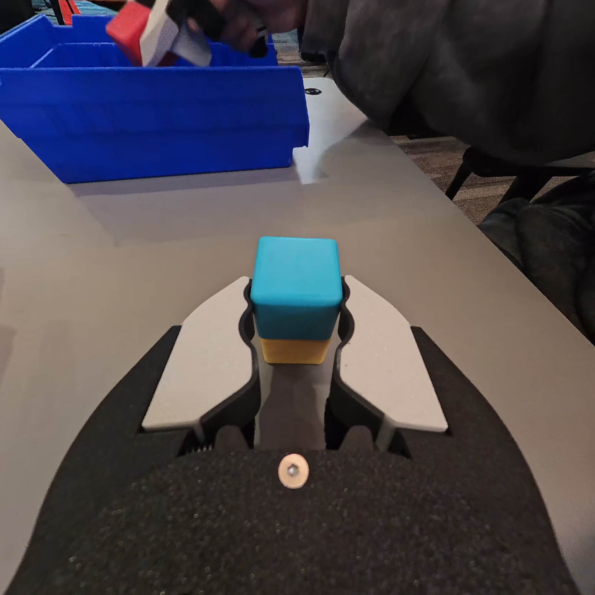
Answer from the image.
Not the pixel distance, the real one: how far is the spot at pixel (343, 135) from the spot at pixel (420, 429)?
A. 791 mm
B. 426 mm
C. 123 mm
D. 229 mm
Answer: B
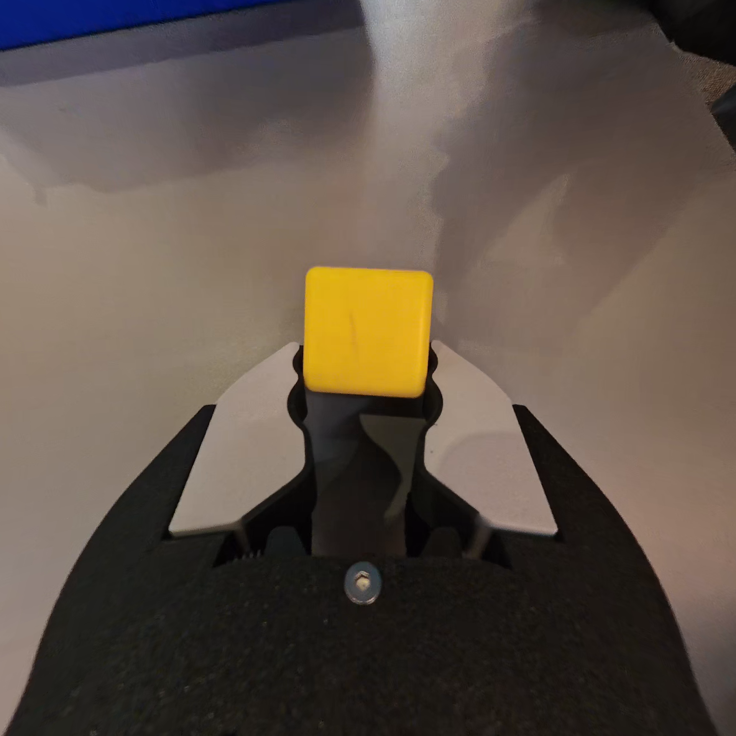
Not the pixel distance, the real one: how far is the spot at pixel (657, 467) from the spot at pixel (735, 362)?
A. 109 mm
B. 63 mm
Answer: B
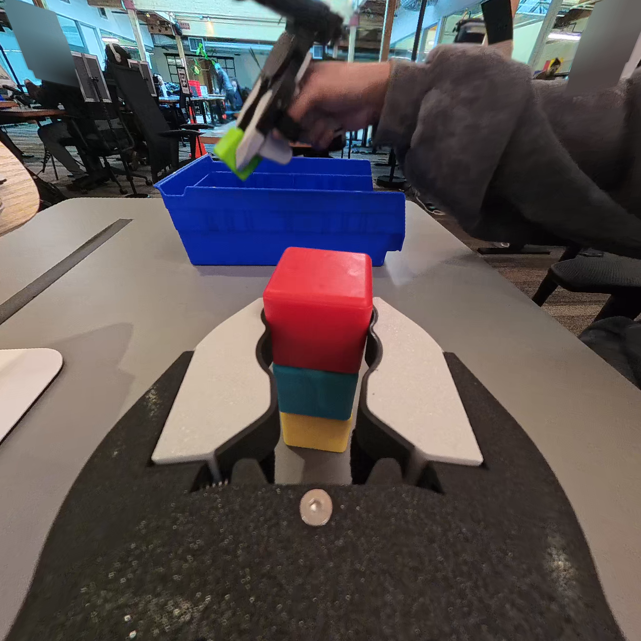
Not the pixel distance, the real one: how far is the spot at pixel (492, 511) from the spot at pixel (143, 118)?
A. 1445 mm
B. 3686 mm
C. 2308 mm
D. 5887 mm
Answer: C
